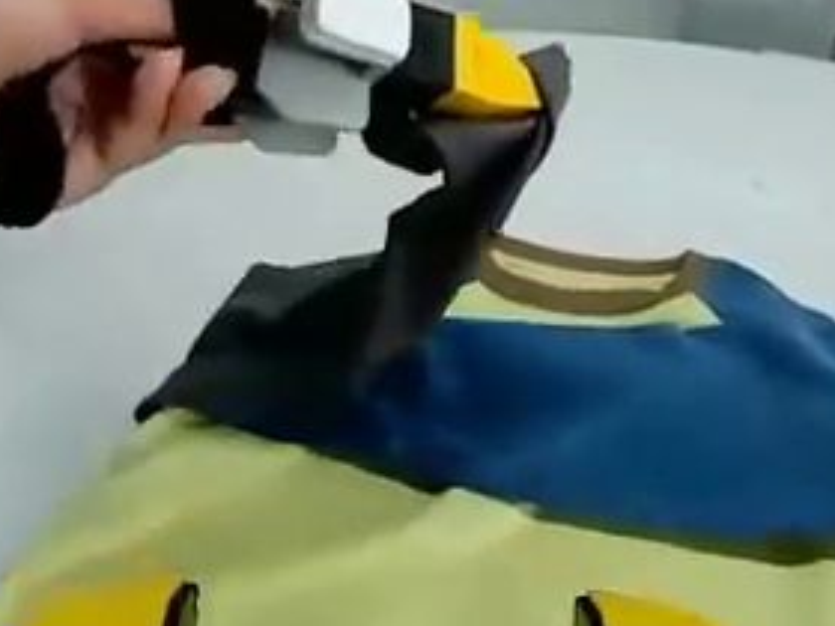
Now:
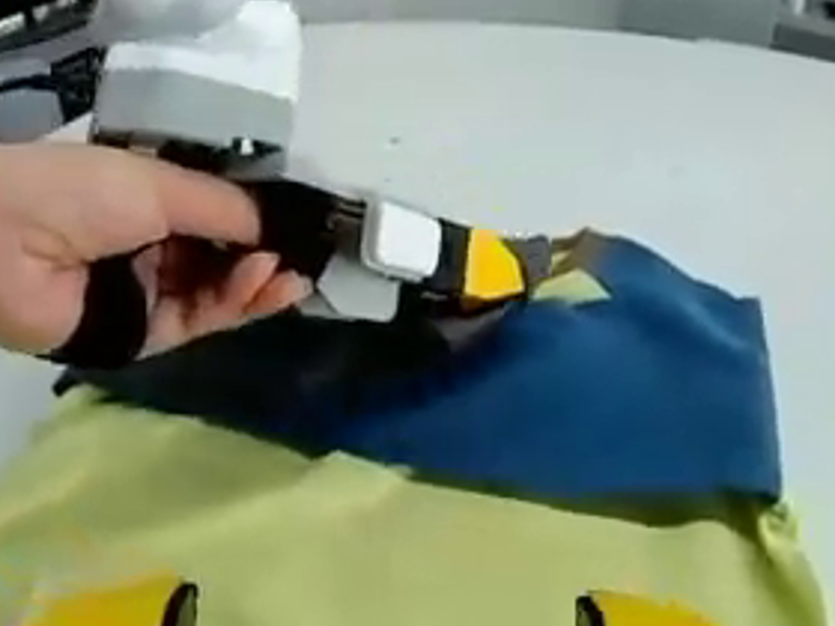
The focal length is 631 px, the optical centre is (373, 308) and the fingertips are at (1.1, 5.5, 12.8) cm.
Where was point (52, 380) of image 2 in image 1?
[133, 400]
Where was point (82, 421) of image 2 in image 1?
[171, 449]
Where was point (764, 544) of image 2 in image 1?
out of view
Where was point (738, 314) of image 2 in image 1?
out of view
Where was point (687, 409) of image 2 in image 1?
[809, 443]
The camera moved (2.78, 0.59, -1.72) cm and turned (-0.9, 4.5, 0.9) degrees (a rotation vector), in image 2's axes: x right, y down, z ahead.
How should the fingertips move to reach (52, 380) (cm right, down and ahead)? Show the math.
In image 1: (133, 400)
Lens distortion: too large to triangulate
Estimated depth ~ 30.3 cm
Right of the camera ~ -17.1 cm
Down from the camera ~ 3.8 cm
Offset = (right, down, depth) - fingertips = (-17.1, 3.8, 30.3) - (1.1, 5.5, 12.8) = (-18.2, -1.7, 17.5) cm
Between the fingers? no
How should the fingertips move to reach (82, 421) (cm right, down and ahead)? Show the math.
In image 1: (171, 449)
Lens distortion: too large to triangulate
Estimated depth ~ 27.2 cm
Right of the camera ~ -13.8 cm
Down from the camera ~ 5.3 cm
Offset = (right, down, depth) - fingertips = (-13.8, 5.3, 27.2) - (1.1, 5.5, 12.8) = (-14.9, -0.2, 14.4) cm
Between the fingers? no
